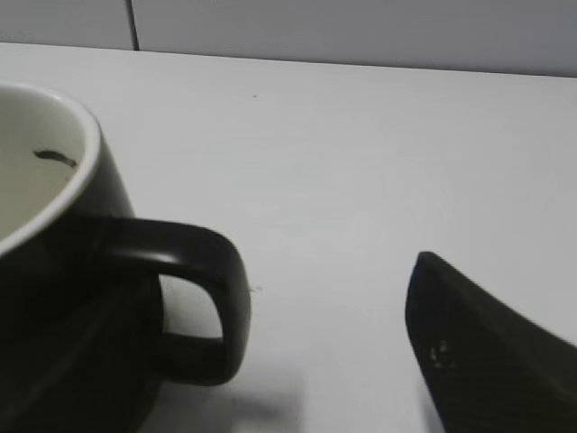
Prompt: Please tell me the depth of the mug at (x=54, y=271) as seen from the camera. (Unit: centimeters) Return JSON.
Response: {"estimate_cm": 8.8}

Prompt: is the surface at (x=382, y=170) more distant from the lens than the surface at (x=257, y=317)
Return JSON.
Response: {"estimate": true}

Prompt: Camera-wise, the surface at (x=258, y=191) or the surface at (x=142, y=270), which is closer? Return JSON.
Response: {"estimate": "surface at (x=142, y=270)"}

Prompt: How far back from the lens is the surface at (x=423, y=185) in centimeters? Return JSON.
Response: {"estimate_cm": 23.8}

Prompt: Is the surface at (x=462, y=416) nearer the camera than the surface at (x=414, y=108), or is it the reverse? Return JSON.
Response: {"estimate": "surface at (x=462, y=416)"}

